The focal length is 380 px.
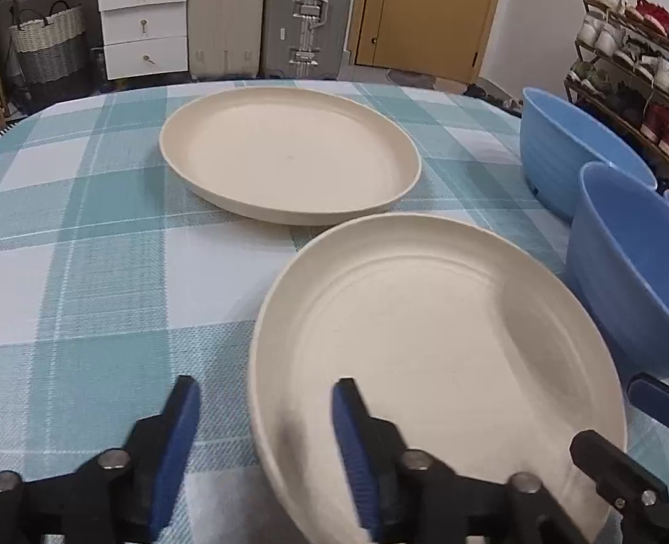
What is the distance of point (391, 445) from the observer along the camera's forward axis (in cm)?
8.6

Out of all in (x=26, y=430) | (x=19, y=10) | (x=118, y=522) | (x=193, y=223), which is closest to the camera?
(x=118, y=522)

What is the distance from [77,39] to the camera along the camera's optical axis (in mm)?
1367

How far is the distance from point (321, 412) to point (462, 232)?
0.159 metres

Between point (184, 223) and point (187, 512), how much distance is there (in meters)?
0.207

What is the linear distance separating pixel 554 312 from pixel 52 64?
86.47 inches

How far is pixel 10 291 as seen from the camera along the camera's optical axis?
0.197 m

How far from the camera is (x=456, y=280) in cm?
26.0

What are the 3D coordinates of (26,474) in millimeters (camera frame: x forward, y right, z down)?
(127, -154, 107)

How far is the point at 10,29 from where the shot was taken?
1.108 meters

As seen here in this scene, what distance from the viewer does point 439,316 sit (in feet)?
0.785

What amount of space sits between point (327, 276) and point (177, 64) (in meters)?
1.863

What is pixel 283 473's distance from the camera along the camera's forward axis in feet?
0.450

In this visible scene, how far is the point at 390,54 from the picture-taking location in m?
2.415

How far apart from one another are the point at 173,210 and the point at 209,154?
0.213 ft

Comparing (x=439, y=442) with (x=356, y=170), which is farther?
(x=356, y=170)

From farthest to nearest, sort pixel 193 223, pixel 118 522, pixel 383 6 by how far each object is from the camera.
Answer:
pixel 383 6
pixel 193 223
pixel 118 522

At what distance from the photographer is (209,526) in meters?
0.142

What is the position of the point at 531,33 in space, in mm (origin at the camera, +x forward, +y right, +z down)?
(2132, 1548, -1735)

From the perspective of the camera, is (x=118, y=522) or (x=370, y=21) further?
(x=370, y=21)

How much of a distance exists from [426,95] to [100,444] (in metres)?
0.621

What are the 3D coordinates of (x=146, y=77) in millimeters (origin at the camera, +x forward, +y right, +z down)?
(1626, -931, -1042)

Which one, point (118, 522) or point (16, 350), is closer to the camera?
point (118, 522)
